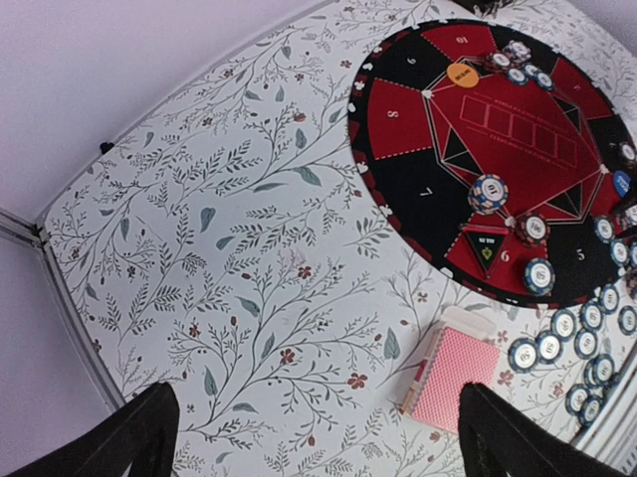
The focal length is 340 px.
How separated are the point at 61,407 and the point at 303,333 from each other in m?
0.30

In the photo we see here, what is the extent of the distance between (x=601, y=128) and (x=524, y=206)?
0.792 ft

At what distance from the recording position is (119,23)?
12.63 inches

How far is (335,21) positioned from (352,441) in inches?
23.10

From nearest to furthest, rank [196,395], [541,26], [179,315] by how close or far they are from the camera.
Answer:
[196,395]
[179,315]
[541,26]

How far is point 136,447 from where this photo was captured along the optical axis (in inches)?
2.66

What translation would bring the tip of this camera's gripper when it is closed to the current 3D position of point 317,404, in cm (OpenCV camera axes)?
(0.1, 12.1, 22.0)

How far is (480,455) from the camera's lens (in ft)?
0.25

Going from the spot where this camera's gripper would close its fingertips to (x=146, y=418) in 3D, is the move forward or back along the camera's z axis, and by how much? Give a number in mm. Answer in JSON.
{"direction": "back", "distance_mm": 19}

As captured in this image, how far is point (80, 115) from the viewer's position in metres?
0.38

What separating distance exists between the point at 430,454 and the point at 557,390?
16.5 centimetres

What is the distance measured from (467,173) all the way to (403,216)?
0.10 metres

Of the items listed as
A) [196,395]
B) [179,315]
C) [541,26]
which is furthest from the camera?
[541,26]

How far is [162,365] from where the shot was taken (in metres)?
0.34

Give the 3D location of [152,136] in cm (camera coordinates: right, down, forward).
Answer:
(-23.2, -13.8, 43.2)

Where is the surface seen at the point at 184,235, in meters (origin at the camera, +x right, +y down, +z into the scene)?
(-0.155, 0.001, 0.381)

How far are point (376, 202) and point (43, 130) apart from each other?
0.45m

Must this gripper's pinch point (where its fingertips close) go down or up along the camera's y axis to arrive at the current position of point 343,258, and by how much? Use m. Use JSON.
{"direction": "up", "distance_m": 0.025}

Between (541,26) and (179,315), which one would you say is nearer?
(179,315)

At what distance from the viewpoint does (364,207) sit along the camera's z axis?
1.230 ft

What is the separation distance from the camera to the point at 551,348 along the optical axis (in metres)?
0.30

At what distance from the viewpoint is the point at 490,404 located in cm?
7.5

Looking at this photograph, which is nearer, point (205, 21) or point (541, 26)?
point (205, 21)

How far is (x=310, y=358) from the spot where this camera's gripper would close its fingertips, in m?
0.25

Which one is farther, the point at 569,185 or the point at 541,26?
the point at 541,26

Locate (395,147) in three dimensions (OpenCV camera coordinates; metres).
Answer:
(0.096, -0.104, 0.394)

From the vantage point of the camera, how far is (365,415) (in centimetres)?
30.6
